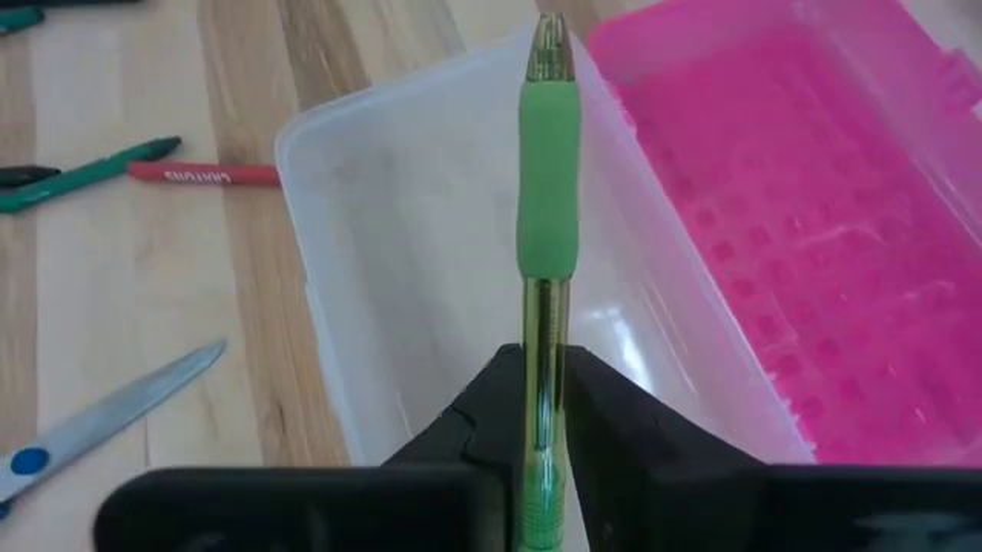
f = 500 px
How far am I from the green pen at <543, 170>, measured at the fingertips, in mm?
43
